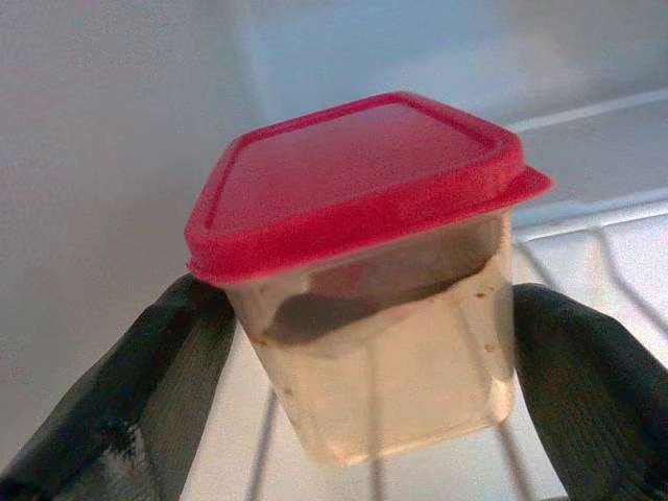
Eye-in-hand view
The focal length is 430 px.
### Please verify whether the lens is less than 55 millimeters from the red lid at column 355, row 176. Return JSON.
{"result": false}

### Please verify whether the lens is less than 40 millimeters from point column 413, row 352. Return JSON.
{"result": false}

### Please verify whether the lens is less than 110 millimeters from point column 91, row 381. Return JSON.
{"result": true}

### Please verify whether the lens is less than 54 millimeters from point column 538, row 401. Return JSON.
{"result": false}

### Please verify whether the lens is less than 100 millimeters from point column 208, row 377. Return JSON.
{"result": true}

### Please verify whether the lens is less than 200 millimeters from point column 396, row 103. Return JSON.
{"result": true}

